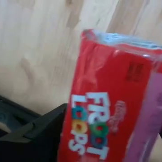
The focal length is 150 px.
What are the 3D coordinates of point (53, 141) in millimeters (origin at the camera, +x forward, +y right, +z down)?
(80, -14, 33)

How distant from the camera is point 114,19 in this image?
161 millimetres

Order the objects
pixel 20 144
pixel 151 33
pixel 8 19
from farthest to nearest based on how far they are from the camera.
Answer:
pixel 8 19 → pixel 151 33 → pixel 20 144

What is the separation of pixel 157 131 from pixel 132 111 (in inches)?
0.75

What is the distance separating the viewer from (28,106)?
227 mm

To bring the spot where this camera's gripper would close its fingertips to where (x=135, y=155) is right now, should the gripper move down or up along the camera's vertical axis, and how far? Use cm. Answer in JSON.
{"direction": "down", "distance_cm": 1.7}

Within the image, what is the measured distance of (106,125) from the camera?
0.066 metres

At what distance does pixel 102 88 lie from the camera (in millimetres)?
63

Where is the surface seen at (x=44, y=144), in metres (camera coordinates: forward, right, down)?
(0.071, -0.017, 0.030)

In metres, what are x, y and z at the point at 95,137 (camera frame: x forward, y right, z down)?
(0.068, 0.007, 0.027)

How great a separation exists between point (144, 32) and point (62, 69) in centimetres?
10.9

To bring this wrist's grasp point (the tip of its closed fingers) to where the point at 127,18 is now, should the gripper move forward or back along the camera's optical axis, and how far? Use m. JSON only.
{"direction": "forward", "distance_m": 0.049}

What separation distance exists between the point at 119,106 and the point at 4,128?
24.3cm

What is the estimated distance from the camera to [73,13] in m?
0.174

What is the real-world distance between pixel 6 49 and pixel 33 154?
0.189 m

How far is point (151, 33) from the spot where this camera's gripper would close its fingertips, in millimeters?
101

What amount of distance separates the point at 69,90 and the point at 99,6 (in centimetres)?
10.9

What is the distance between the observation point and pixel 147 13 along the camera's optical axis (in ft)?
0.488

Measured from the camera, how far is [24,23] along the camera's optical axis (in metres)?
0.197

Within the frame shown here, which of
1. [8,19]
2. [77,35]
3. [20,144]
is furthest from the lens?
[8,19]

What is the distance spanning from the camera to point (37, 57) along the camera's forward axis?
0.202 m

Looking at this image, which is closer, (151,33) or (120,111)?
(120,111)

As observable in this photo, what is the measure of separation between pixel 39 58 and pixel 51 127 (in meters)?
0.141

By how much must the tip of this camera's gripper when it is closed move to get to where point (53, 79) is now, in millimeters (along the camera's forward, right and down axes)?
(95, -59, -22)

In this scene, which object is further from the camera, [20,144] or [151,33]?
[151,33]

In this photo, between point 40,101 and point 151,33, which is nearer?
point 151,33

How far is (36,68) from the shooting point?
0.677ft
